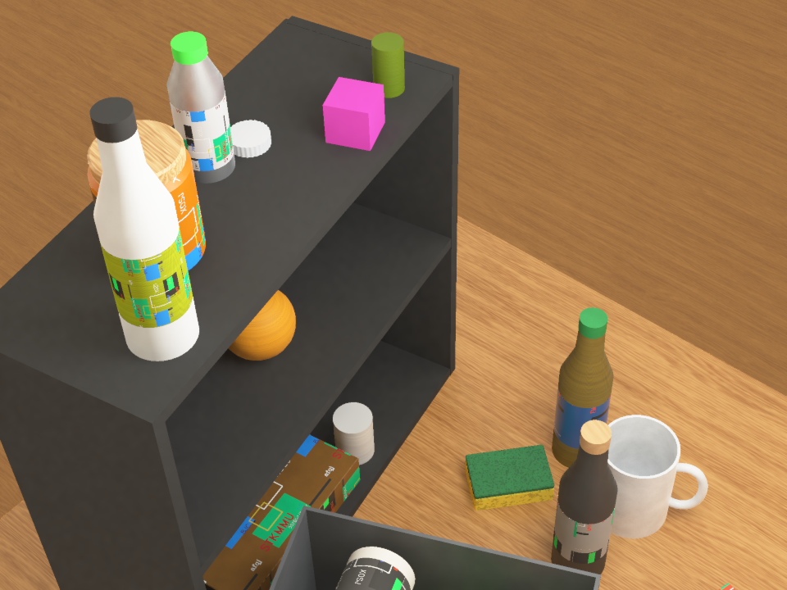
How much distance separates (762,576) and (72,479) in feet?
2.478

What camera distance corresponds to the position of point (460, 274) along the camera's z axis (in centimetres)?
175.9

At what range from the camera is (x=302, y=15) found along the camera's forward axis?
138.42 inches

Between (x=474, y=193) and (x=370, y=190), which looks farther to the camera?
(x=474, y=193)

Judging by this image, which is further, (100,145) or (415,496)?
(415,496)

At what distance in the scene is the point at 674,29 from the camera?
342.8 cm

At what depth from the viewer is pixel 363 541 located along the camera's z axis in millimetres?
1309

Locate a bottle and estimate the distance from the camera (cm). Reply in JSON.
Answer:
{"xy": [141, 241], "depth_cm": 95.2}

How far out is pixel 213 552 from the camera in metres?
1.187

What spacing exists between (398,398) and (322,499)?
0.660 ft

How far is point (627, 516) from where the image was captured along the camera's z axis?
143.4 centimetres

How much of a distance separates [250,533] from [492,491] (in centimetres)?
27.7

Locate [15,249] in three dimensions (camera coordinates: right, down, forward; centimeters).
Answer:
(-84.5, -10.2, 290.9)

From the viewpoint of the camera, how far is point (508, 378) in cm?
163.0

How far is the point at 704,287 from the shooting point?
2.775 m

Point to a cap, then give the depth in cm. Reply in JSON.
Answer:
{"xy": [250, 138], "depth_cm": 122.0}

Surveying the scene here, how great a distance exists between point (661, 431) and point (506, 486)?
0.186 meters

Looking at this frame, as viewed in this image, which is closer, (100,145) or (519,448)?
(100,145)

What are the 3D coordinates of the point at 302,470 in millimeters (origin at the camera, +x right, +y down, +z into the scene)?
(-102, 199, 1469)
